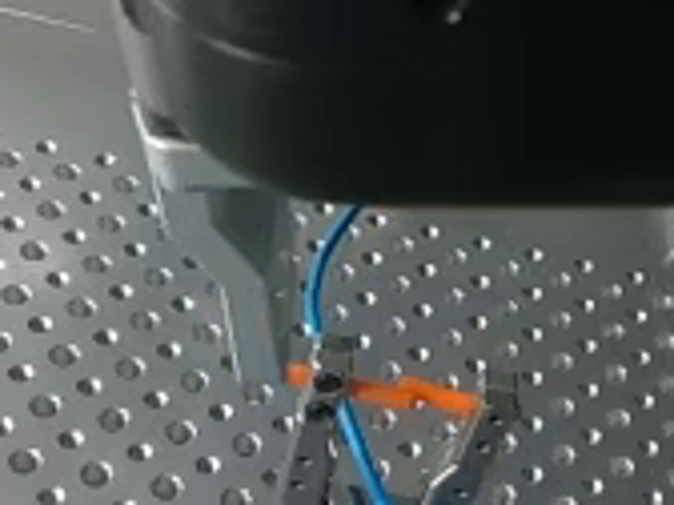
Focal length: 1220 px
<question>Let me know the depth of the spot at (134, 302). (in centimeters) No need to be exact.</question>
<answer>40 centimeters</answer>
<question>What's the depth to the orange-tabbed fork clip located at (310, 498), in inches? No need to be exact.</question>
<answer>8 inches</answer>
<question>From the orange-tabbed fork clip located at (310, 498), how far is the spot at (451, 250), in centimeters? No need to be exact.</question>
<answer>25 centimeters</answer>
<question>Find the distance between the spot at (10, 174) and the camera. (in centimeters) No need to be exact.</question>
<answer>43 centimeters</answer>
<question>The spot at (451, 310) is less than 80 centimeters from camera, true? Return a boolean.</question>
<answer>true</answer>
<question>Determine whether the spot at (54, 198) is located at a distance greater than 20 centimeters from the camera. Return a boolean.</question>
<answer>true</answer>
